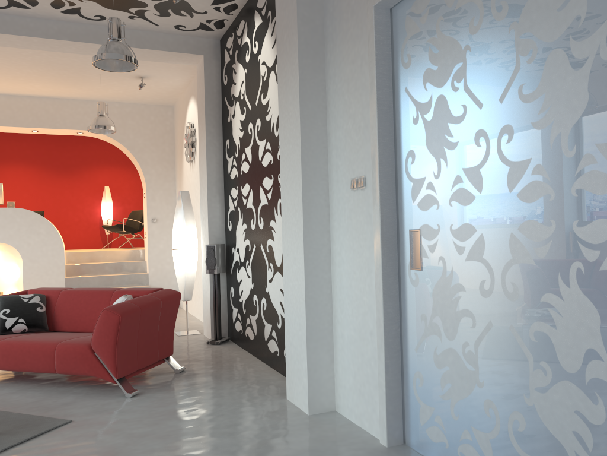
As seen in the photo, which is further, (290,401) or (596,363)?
(290,401)

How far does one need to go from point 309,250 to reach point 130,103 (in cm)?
658

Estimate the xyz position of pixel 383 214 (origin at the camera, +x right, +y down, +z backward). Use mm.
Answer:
(451, -78, -2955)

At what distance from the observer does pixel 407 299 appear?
2909mm

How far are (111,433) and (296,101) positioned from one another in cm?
244

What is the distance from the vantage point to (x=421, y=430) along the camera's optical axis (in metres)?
2.82

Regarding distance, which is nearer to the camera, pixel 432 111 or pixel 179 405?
pixel 432 111

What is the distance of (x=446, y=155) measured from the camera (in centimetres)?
258

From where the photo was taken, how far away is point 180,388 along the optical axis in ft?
13.7

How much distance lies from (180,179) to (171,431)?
6.01m

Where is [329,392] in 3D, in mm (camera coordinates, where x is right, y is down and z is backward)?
(174, 1111, -3549)

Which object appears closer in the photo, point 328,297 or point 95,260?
point 328,297

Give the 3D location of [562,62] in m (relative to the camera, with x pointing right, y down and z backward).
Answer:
(0.96, -0.61, -1.95)

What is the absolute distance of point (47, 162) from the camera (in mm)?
11122

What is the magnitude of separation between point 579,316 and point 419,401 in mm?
1162

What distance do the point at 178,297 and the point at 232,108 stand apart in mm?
2203

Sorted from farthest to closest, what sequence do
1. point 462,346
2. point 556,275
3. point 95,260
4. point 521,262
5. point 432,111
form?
point 95,260 > point 432,111 > point 462,346 > point 521,262 > point 556,275

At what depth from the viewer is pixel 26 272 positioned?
8.27 meters

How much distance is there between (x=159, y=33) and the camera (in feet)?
19.4

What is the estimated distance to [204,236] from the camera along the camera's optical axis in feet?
20.6

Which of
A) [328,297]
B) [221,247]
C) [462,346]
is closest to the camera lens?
[462,346]

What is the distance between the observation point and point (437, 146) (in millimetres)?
2635

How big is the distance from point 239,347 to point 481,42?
420 centimetres
